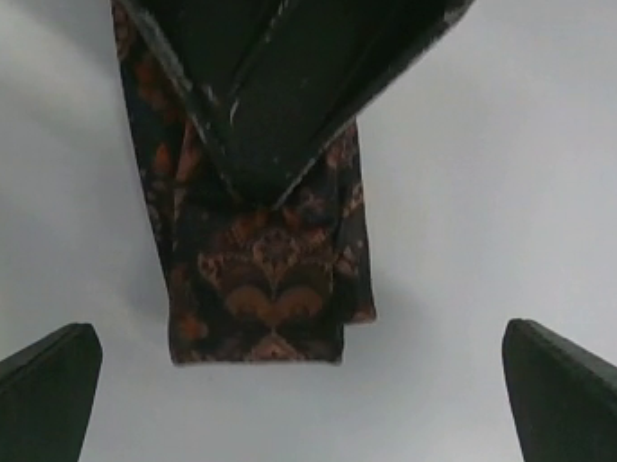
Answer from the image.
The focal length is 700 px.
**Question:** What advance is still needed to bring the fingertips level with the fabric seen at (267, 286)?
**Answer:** 1.0 cm.

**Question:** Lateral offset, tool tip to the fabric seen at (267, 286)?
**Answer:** 0.6 cm left.

